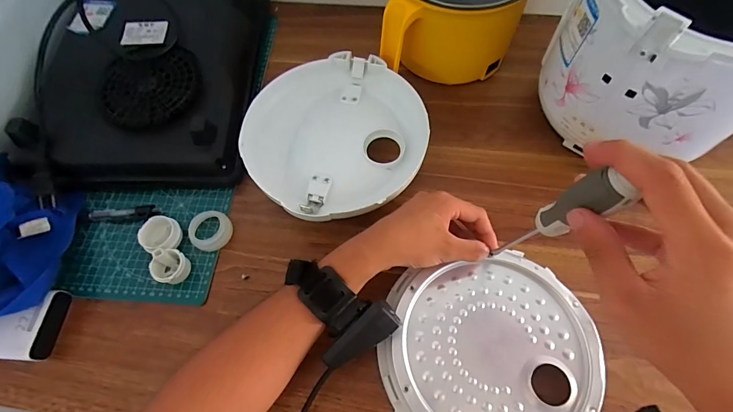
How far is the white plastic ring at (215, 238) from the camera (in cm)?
41.2
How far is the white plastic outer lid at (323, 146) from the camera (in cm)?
43.1
